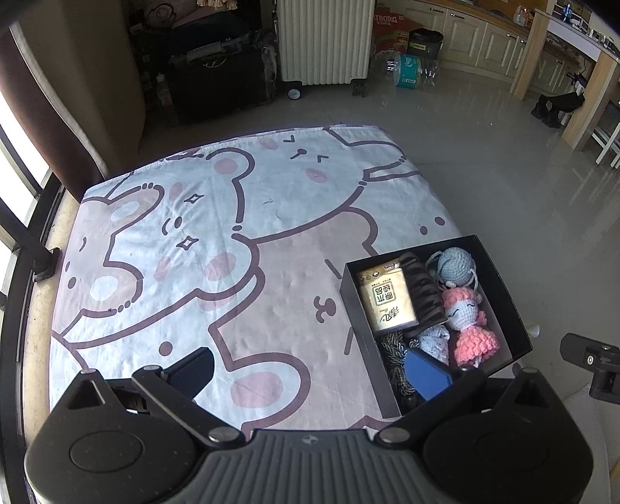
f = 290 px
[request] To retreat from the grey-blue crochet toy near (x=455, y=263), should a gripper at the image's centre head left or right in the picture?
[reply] left
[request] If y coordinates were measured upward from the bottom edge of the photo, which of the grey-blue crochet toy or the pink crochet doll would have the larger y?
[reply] the grey-blue crochet toy
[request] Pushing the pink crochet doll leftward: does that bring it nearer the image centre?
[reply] yes
